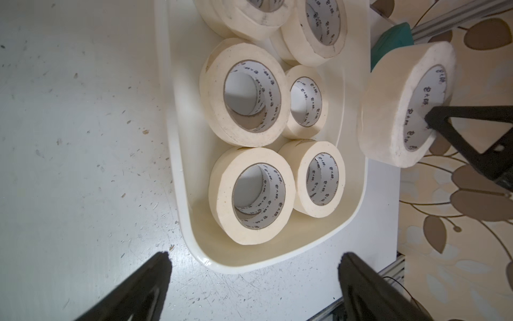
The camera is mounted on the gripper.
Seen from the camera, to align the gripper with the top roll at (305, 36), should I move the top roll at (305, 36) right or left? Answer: left
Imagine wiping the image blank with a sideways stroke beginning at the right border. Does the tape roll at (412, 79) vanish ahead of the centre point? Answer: yes
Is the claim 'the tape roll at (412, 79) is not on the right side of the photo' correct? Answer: no
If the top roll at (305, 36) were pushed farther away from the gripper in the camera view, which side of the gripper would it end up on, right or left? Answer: right
